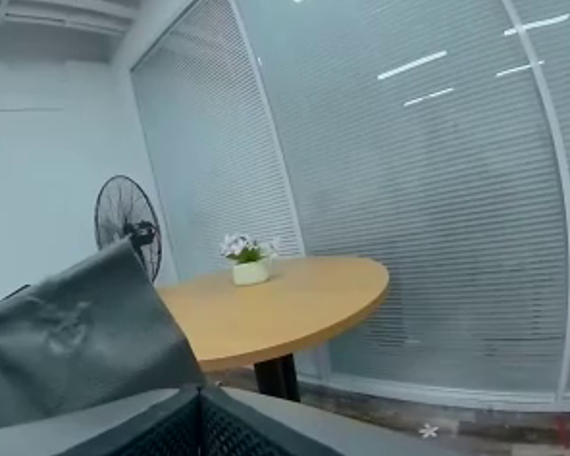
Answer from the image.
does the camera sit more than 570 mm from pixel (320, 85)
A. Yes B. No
A
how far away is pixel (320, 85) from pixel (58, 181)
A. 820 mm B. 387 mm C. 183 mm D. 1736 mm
D
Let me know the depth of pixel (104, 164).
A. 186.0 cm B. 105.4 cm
A
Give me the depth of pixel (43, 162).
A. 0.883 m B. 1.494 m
B
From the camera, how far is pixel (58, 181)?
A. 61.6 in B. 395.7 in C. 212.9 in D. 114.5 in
A
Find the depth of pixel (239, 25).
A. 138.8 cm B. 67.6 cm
A
